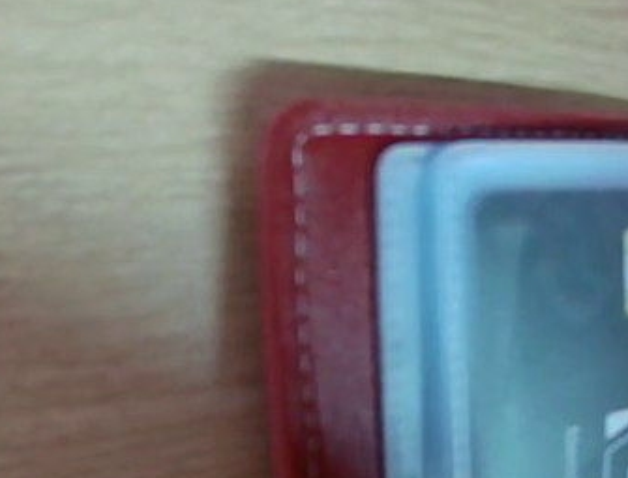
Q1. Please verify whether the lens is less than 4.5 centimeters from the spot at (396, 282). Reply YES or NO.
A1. NO

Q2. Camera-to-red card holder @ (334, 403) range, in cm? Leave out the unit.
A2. 8.2

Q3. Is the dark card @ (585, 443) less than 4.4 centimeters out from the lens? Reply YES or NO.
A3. NO

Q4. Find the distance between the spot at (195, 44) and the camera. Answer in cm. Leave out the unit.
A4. 8.0

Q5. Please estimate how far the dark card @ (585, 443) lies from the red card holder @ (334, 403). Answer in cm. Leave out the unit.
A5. 3.3

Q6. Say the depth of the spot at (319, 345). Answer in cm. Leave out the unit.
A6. 8.1

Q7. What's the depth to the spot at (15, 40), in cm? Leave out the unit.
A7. 7.2

